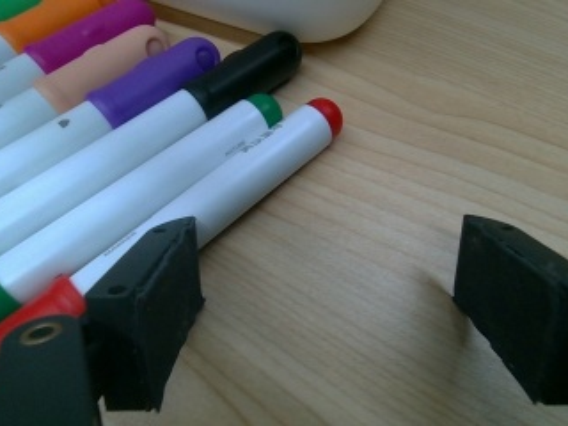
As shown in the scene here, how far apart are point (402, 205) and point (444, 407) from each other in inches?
2.24

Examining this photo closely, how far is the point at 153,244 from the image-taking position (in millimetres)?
77

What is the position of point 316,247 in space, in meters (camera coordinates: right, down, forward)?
(0.010, 0.010, 0.112)

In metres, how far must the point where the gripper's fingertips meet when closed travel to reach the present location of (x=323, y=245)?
0.003

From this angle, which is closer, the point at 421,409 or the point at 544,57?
the point at 421,409

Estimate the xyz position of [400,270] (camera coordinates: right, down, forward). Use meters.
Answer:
(0.033, 0.016, 0.109)

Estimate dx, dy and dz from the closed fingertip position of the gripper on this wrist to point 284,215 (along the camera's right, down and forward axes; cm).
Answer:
(-1.2, -0.6, 0.6)

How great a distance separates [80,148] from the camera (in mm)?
115

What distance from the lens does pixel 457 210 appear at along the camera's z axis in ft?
0.390

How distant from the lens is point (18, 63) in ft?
0.421

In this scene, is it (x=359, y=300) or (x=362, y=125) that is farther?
(x=362, y=125)

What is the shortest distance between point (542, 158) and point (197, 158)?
11.5 centimetres

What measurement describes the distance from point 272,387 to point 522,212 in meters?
0.092

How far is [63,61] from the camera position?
0.133m

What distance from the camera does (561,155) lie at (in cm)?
13.0

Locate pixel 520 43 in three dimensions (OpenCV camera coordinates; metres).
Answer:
(0.101, -0.072, 0.160)

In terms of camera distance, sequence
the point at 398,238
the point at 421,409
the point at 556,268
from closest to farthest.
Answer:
1. the point at 556,268
2. the point at 421,409
3. the point at 398,238

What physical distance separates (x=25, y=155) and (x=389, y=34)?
14.2 centimetres

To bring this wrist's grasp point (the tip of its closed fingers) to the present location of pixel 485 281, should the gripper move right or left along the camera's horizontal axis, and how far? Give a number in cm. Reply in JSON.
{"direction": "right", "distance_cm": 3.0}

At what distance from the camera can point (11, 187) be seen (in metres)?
0.107

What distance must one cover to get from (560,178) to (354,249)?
76 millimetres

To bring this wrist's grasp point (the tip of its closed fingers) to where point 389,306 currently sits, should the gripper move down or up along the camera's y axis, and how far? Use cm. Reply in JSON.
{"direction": "down", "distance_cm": 1.9}

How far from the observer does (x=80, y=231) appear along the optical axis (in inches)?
3.51

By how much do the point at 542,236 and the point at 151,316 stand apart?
0.370 ft

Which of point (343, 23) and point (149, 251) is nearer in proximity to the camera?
point (149, 251)

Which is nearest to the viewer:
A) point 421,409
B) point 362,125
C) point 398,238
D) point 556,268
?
point 556,268

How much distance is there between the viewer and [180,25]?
0.537 ft
